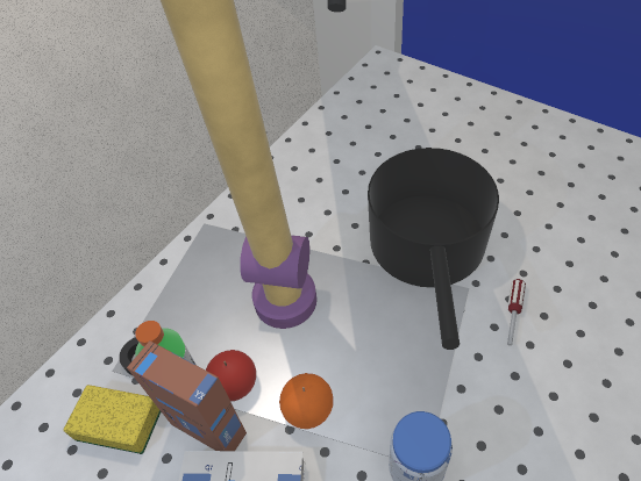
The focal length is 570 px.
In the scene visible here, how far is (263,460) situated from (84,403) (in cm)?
25.3

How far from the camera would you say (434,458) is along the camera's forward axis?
0.635m

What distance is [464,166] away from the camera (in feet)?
3.010

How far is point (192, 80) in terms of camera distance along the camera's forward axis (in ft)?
1.685

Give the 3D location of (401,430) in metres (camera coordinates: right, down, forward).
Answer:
(0.094, 0.218, 0.657)

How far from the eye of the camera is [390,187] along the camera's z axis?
0.962 m

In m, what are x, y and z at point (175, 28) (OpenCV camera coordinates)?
(-0.115, -0.170, 0.466)

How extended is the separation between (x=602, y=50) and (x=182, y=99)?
1.934m

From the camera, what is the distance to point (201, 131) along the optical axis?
47.80 inches

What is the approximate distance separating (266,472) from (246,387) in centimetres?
11.3

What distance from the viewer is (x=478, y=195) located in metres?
0.927

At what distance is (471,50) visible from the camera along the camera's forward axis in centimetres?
235.1

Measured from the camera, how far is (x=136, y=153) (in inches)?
42.94

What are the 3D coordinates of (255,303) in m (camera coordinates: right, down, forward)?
(-0.095, 0.093, 0.862)

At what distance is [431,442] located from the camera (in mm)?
646
